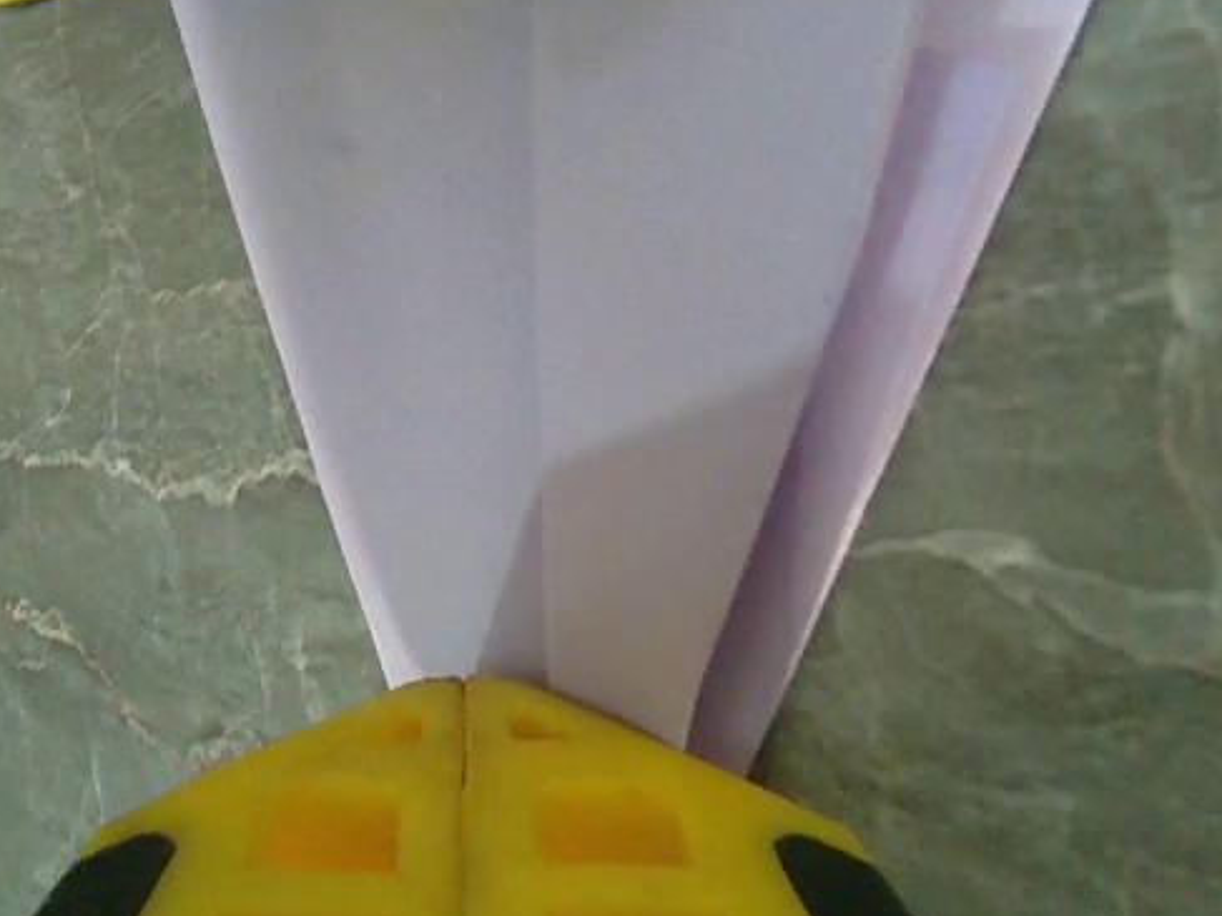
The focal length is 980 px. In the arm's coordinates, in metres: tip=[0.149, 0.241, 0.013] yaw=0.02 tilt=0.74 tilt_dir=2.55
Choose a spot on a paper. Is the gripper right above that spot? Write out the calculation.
Paper: at (553, 104)
Where the gripper would land: (487, 722)
Error right in the picture ~ 0.009 m
Error up in the picture ~ 0.058 m
Picture right, in the arm's axes = (cos(yaw), sin(yaw)) = (cos(0.02), sin(0.02)) = (1.000, 0.020)
Picture up, in the arm's axes = (-sin(yaw), cos(yaw)) = (-0.020, 1.000)
Move = error right * picture right + error up * picture up = 0.009 * (1.000, 0.020) + 0.058 * (-0.020, 1.000) = (0.008, 0.058) m
Goal = tip + move = (0.149, 0.241) + (0.008, 0.058) = (0.157, 0.299) m
Length of the move = sqrt(0.008**2 + 0.058**2) = 0.059 m
Lined up (within 0.02 m)? 0.059 >= 0.02, so no
